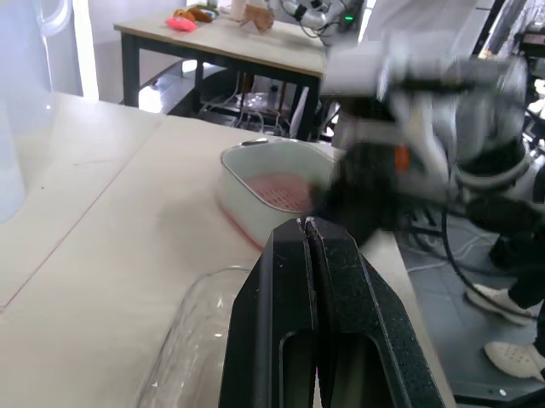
With the spot at pixel (507,171) set to zero depth, the red colander at (277,189) sits at 0.168 metres.
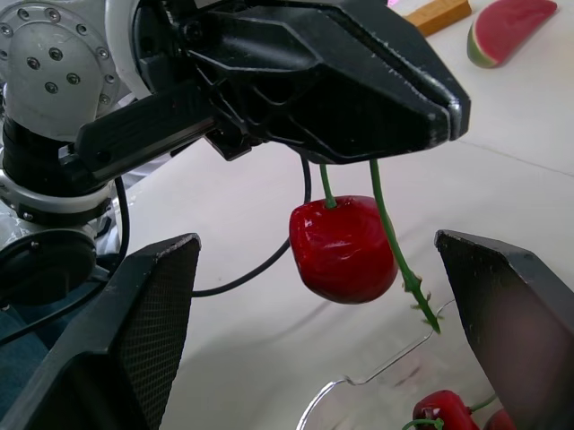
With the spot at pixel (199,98) set to zero depth, the spot at pixel (54,58) sits at 0.048 metres.
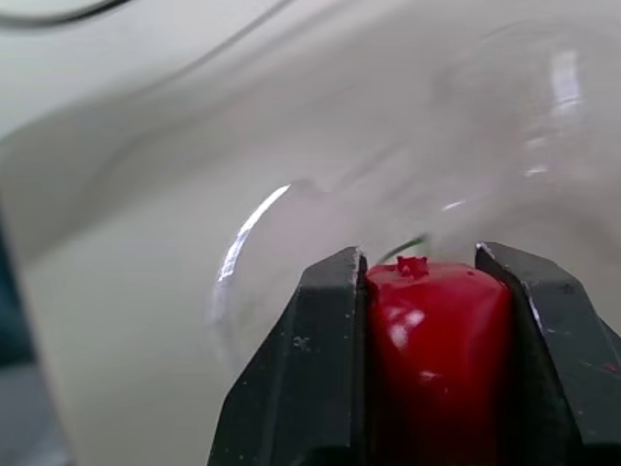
With the spot at pixel (414,428) set to zero depth, the spot at pixel (32,217) sits at 0.242 metres.
